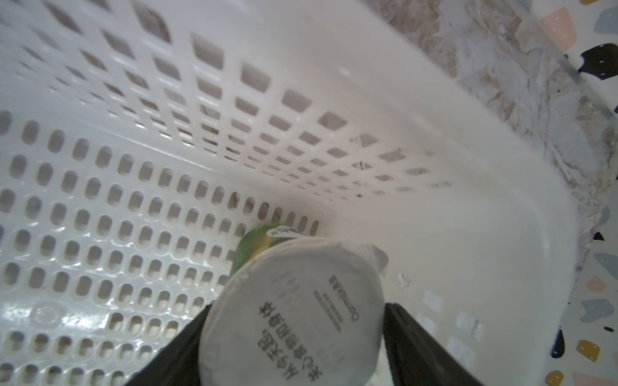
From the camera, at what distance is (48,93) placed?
9.0cm

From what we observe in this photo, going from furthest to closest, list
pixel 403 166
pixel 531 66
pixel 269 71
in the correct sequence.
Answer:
pixel 531 66 → pixel 403 166 → pixel 269 71

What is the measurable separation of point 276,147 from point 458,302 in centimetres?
9.3

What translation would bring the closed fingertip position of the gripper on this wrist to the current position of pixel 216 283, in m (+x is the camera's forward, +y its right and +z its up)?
(0.037, -0.055, -0.001)

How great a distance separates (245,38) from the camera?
0.040 metres

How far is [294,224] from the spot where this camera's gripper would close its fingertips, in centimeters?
5.9

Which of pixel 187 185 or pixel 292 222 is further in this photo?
pixel 292 222

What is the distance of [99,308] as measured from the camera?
11.5 centimetres

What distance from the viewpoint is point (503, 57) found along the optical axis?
19.6 cm

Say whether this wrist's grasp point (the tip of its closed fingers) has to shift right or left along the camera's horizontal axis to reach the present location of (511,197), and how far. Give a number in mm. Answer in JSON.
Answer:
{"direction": "right", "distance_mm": 62}

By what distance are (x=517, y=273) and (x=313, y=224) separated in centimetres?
10.1

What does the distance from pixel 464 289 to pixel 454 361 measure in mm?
31

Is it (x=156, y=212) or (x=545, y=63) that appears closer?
(x=156, y=212)

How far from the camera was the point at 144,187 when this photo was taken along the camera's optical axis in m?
0.114

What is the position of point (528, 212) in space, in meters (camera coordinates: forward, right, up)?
(0.066, 0.069, -0.006)

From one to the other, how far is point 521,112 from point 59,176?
35.4 centimetres

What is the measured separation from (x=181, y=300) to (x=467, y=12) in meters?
0.290

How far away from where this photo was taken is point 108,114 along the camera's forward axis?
9.6 centimetres

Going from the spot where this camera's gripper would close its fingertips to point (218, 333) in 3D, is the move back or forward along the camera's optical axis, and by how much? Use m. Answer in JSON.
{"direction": "back", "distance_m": 0.029}

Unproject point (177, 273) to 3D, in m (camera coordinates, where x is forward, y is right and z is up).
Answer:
(0.125, -0.073, -0.044)

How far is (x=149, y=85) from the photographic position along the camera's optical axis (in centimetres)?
6.3

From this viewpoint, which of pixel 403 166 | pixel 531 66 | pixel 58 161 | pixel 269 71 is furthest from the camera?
pixel 531 66

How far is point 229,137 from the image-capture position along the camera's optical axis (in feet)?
0.286

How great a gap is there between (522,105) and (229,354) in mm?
304

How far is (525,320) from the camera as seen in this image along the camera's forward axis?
7.2 cm

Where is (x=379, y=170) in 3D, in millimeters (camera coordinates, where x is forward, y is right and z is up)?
(76, 26, 7)

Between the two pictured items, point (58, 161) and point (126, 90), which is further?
point (58, 161)
